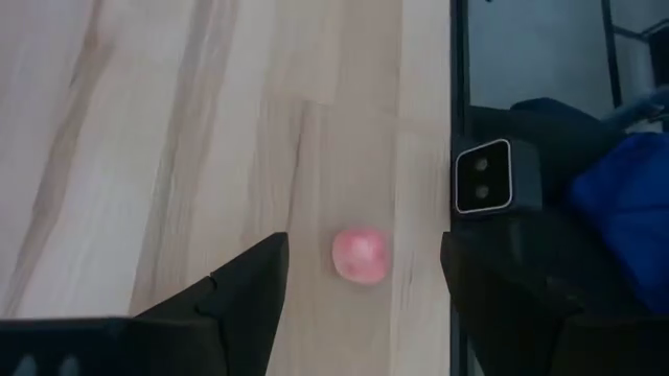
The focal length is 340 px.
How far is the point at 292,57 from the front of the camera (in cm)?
21.4

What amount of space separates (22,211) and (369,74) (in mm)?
204

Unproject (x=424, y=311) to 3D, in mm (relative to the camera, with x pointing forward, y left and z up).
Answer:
(210, -54, -75)

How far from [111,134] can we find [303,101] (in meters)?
0.105

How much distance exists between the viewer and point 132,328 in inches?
1.47

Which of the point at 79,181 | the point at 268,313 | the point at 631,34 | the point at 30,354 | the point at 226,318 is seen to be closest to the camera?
the point at 30,354

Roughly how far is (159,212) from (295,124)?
89mm

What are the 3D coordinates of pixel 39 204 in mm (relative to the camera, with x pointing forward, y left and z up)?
(154, 137, -6)

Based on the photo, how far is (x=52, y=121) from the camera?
162mm

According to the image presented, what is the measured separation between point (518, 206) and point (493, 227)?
0.021 meters

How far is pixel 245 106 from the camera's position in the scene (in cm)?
19.7

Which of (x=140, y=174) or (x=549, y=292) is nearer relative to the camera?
(x=549, y=292)

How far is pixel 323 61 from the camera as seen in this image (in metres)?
0.222

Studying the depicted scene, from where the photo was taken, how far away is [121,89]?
0.576 ft

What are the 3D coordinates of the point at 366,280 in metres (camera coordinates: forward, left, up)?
(0.183, -0.016, -0.049)

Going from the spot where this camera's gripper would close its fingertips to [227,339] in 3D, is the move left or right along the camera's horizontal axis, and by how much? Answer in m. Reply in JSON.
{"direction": "left", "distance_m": 0.030}

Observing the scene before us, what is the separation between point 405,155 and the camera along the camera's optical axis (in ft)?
0.750

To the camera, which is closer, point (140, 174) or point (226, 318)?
point (226, 318)

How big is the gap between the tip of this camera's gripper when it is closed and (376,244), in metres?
0.073

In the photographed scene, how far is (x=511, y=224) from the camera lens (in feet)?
0.647

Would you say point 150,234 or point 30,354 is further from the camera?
point 150,234

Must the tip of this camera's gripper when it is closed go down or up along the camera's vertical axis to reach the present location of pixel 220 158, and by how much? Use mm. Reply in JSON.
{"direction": "up", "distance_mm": 37}

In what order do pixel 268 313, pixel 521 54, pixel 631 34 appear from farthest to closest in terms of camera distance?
pixel 631 34, pixel 521 54, pixel 268 313

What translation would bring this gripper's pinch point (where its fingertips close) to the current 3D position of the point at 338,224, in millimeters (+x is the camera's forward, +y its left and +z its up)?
(92, 10, -1)

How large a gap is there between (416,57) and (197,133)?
16.5 cm

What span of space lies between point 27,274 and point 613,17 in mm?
2610

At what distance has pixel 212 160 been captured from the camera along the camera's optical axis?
18.4cm
